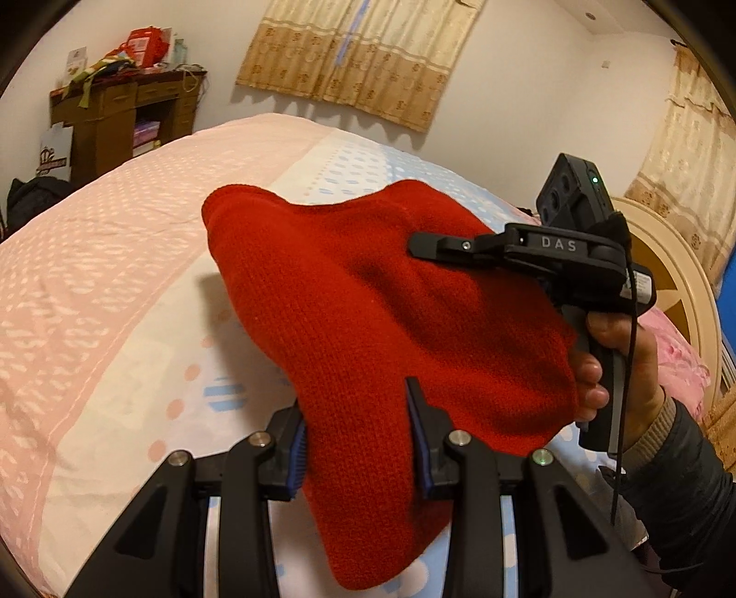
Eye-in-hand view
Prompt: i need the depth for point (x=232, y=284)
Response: Roughly 13.4 cm.

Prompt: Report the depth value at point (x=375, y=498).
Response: Roughly 7.6 cm.

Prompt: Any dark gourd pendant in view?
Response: No.

